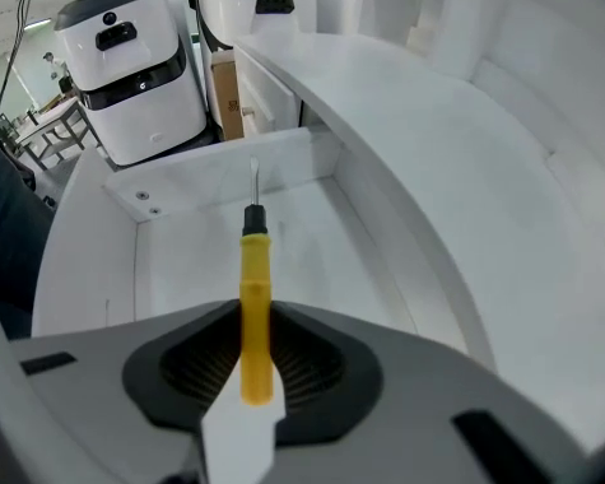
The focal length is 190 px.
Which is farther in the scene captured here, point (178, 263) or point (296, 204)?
point (296, 204)

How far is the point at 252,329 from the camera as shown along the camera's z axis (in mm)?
110

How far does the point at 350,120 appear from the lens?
5.09 inches

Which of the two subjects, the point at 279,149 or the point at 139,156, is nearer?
the point at 279,149

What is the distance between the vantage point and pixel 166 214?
212 millimetres

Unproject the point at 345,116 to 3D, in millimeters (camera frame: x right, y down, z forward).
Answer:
(37, -95, 131)

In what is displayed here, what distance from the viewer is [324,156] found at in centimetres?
23.6

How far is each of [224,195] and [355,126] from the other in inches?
6.87

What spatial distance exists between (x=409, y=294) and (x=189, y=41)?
1.325 m

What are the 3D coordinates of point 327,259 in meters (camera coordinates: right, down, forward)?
(0.030, 0.020, 0.229)

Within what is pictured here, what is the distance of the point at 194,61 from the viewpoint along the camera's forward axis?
631mm

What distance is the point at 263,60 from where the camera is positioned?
20.2 cm

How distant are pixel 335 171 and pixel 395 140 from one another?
5.80 inches

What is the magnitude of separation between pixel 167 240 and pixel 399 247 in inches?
10.79

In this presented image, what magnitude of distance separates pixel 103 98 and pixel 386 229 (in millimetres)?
1059

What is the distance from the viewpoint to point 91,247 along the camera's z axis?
0.112m

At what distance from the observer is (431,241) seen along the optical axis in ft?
0.317

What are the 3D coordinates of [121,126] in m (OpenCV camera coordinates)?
(-0.801, -0.502, 0.523)

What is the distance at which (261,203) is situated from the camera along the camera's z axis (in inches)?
9.66

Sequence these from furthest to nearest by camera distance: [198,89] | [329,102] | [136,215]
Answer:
1. [198,89]
2. [136,215]
3. [329,102]

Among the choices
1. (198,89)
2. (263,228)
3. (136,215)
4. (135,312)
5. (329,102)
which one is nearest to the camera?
(263,228)

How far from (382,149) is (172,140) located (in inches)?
42.01

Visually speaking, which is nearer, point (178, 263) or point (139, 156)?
point (178, 263)
